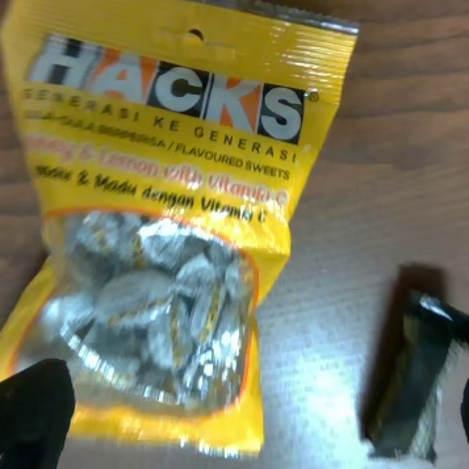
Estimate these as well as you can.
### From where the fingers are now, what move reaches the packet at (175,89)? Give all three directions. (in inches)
Estimate: 1.1 inches left, 2.1 inches up and 2.8 inches forward.

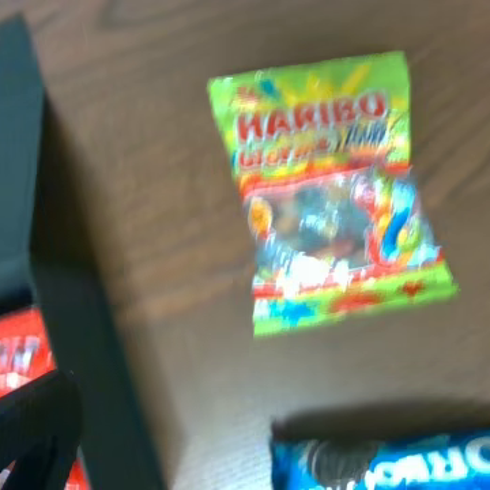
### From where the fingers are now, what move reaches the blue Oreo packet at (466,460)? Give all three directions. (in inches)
Estimate: 4.1 inches right, 6.3 inches down and 4.6 inches forward.

